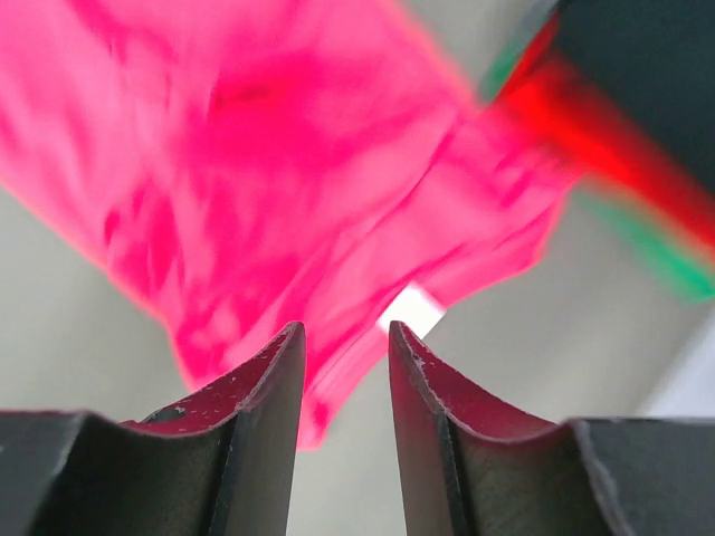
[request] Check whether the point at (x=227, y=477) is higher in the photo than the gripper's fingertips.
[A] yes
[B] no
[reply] [B] no
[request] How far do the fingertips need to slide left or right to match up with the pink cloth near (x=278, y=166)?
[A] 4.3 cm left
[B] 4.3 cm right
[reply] [A] 4.3 cm left
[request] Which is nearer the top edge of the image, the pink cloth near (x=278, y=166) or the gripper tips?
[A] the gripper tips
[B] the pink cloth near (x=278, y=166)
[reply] [B] the pink cloth near (x=278, y=166)
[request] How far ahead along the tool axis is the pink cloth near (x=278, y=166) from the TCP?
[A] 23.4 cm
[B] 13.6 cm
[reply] [B] 13.6 cm
